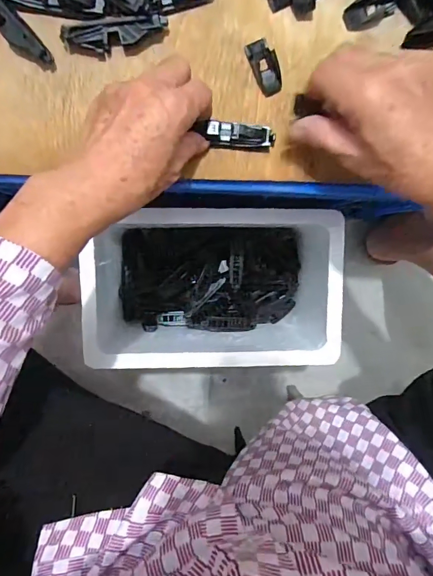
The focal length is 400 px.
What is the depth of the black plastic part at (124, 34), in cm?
31.4
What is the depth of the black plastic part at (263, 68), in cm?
32.6
